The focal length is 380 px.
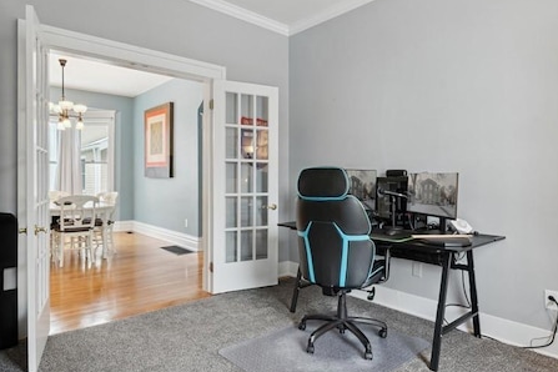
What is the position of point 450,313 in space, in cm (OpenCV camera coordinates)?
(133, 99, 296)

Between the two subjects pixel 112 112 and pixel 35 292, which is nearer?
pixel 35 292

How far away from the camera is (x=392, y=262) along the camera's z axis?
3.40m

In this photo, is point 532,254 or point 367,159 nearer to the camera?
point 532,254

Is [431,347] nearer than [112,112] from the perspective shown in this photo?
Yes

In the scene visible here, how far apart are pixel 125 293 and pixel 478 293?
3141 millimetres

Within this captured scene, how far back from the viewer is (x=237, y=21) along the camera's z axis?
395cm

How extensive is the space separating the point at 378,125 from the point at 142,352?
103 inches

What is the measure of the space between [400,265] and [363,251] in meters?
1.08

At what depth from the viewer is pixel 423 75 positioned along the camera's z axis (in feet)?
10.2

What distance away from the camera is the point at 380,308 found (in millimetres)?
3348

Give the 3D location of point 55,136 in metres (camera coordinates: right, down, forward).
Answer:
(-4.22, -0.94, 7.30)

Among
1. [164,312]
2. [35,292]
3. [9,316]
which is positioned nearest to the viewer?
[35,292]

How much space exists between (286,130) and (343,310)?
2.32 meters

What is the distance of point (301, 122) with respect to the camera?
168 inches

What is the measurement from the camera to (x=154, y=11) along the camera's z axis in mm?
3343

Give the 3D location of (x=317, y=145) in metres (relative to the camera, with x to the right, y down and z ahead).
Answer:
(0.42, -0.44, 4.07)

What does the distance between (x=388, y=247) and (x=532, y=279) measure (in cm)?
95

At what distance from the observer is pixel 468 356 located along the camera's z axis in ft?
8.02

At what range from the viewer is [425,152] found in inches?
123

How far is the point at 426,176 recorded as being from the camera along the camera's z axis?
113 inches

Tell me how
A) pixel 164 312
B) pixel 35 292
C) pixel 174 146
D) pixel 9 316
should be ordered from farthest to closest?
pixel 174 146 → pixel 164 312 → pixel 9 316 → pixel 35 292

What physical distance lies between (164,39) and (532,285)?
3.48m
